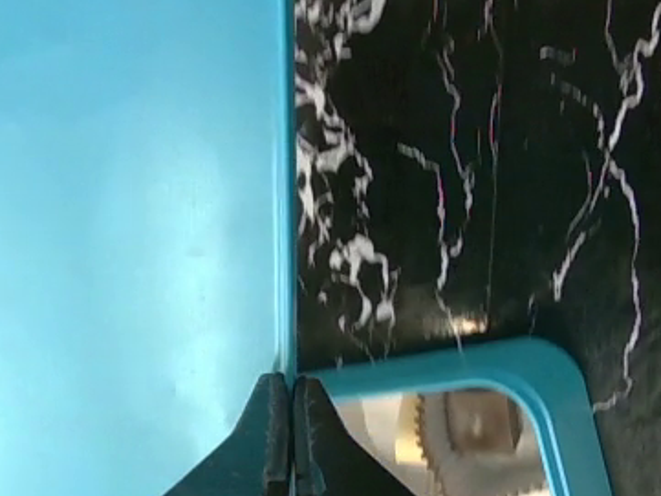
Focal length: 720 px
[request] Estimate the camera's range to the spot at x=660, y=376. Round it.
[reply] Approximately 27 cm.
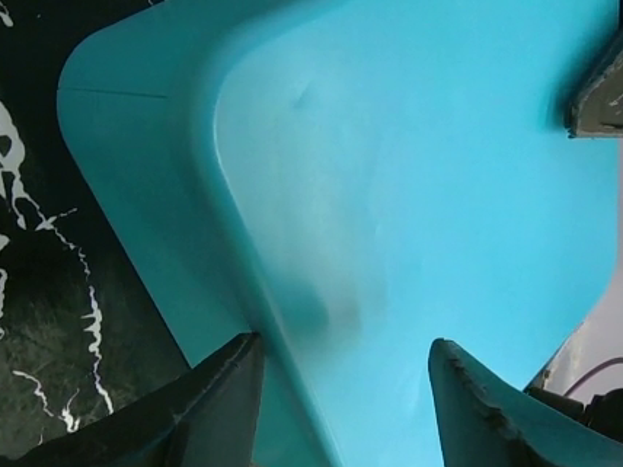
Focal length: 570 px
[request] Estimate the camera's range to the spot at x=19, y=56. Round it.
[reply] Approximately 14 cm.
